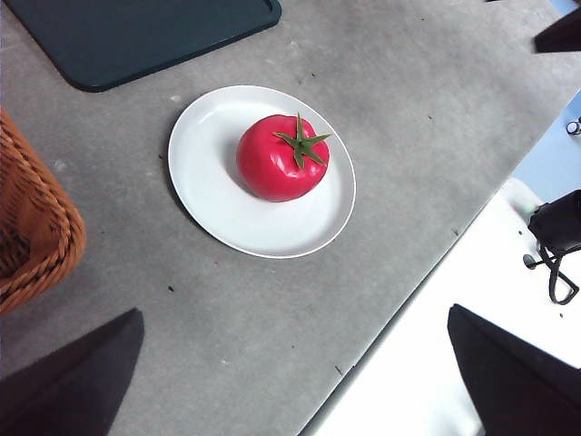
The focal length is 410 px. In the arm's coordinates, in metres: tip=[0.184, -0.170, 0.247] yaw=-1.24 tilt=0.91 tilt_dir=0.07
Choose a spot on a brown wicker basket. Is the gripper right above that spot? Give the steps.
Brown wicker basket: at (43, 236)
Where the gripper would land: (204, 399)
Error right in the image ≈ -0.124 m
Error up in the image ≈ 0.092 m
Image right, in the arm's axes = (cos(yaw), sin(yaw)) = (cos(-1.24), sin(-1.24)) = (0.325, -0.946)
Image up, in the arm's axes = (-sin(yaw), cos(yaw)) = (0.946, 0.325)
Move = error right · image right + error up · image up = -0.124 · (0.325, -0.946) + 0.092 · (0.946, 0.325) = (0.047, 0.147) m
New position = tip + move = (0.184, -0.170) + (0.047, 0.147) = (0.231, -0.023) m
Distance to move = √(0.047² + 0.147²) = 0.154 m
Lined up (within 0.02 m)? 0.154 ≥ 0.02, so no
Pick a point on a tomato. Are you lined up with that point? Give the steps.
Tomato: at (281, 154)
Where the gripper would land: (204, 399)
Error right in the image ≈ 0.037 m
Error up in the image ≈ 0.190 m
Image right, in the arm's axes = (cos(yaw), sin(yaw)) = (cos(-1.24), sin(-1.24)) = (0.325, -0.946)
Image up, in the arm's axes = (-sin(yaw), cos(yaw)) = (0.946, 0.325)
Move = error right · image right + error up · image up = 0.037 · (0.325, -0.946) + 0.190 · (0.946, 0.325) = (0.192, 0.027) m
New position = tip + move = (0.184, -0.170) + (0.192, 0.027) = (0.376, -0.143) m
Distance to move = √(0.192² + 0.027²) = 0.194 m
Lined up (within 0.02 m)? 0.194 ≥ 0.02, so no
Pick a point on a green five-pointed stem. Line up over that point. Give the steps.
Green five-pointed stem: at (301, 144)
Where the gripper would land: (204, 399)
Error right in the image ≈ 0.055 m
Error up in the image ≈ 0.202 m
Image right, in the arm's axes = (cos(yaw), sin(yaw)) = (cos(-1.24), sin(-1.24)) = (0.325, -0.946)
Image up, in the arm's axes = (-sin(yaw), cos(yaw)) = (0.946, 0.325)
Move = error right · image right + error up · image up = 0.055 · (0.325, -0.946) + 0.202 · (0.946, 0.325) = (0.209, 0.014) m
New position = tip + move = (0.184, -0.170) + (0.209, 0.014) = (0.393, -0.156) m
Distance to move = √(0.209² + 0.014²) = 0.209 m
Lined up before moving (within 0.02 m)? 0.209 ≥ 0.02, so no
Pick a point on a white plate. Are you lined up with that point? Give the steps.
White plate: at (259, 227)
Where the gripper would land: (204, 399)
Error right in the image ≈ 0.033 m
Error up in the image ≈ 0.147 m
Image right, in the arm's axes = (cos(yaw), sin(yaw)) = (cos(-1.24), sin(-1.24)) = (0.325, -0.946)
Image up, in the arm's axes = (-sin(yaw), cos(yaw)) = (0.946, 0.325)
Move = error right · image right + error up · image up = 0.033 · (0.325, -0.946) + 0.147 · (0.946, 0.325) = (0.150, 0.017) m
New position = tip + move = (0.184, -0.170) + (0.150, 0.017) = (0.334, -0.153) m
Distance to move = √(0.150² + 0.017²) = 0.151 m
Lined up (within 0.02 m)? 0.151 ≥ 0.02, so no
